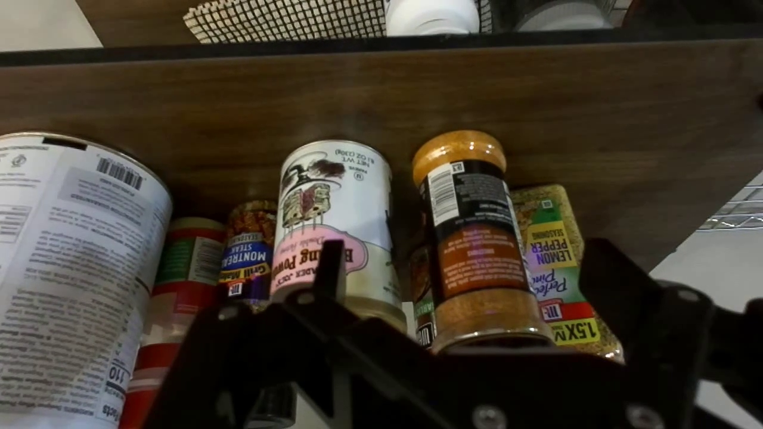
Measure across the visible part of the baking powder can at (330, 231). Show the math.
True size ~ 6.0 cm
Endpoints: (276, 227), (390, 237)
Size in pixels = sqrt((390 - 276)**2 + (237 - 227)**2) = 114 px
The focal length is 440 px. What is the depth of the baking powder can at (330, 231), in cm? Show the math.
Depth = focal length * true size / size in pixels = 440 * 6.0 / 114 = 23.2 cm
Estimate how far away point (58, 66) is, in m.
0.193
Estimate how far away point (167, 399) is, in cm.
8.1
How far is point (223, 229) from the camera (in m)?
0.295
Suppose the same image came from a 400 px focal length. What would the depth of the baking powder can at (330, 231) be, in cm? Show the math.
Depth = focal length * true size / size in pixels = 400 * 6.0 / 114 = 21.1 cm
